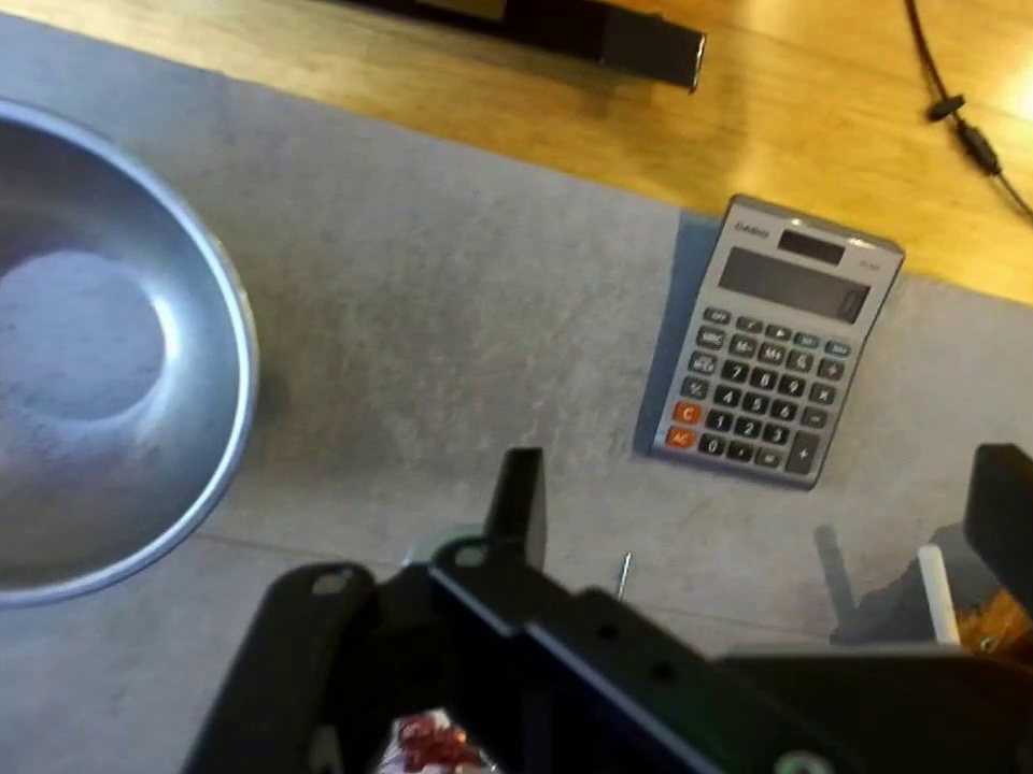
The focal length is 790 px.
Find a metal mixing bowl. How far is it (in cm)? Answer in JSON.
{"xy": [73, 332], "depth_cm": 37.3}
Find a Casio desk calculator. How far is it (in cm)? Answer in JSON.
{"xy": [778, 345], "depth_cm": 42.7}
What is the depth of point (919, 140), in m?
0.480
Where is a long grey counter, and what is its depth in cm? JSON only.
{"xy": [430, 269], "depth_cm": 40.2}
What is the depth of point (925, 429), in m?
0.470
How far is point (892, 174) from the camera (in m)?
0.476
